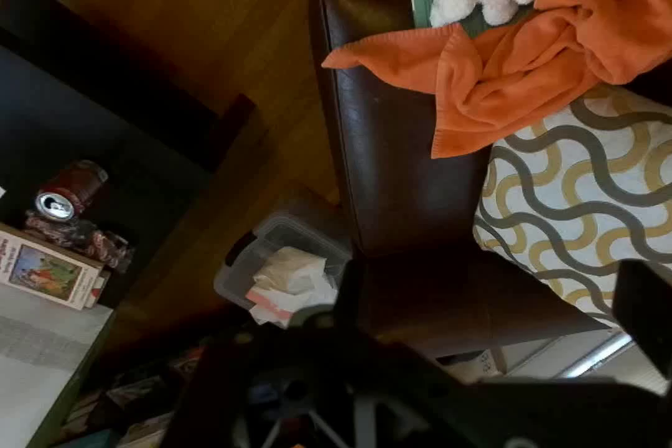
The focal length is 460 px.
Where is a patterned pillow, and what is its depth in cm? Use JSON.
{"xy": [626, 181], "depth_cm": 68.7}
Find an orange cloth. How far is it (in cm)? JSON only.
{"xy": [504, 76], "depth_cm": 71.2}
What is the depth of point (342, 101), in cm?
80.9
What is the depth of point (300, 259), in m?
1.14
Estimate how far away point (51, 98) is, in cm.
76.6
